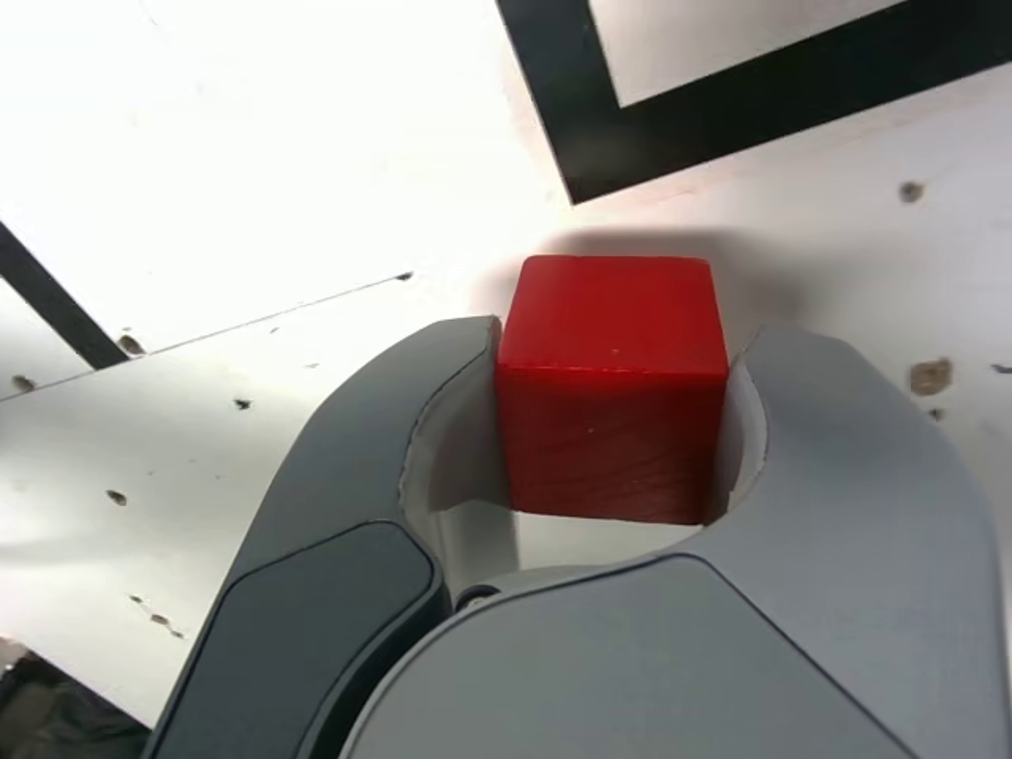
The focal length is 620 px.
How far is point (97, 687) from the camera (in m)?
0.460
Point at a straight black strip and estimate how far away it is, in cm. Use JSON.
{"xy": [26, 275], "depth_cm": 20.4}
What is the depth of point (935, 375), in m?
0.165
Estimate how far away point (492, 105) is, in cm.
14.2
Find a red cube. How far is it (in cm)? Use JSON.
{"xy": [612, 359], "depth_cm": 10.6}
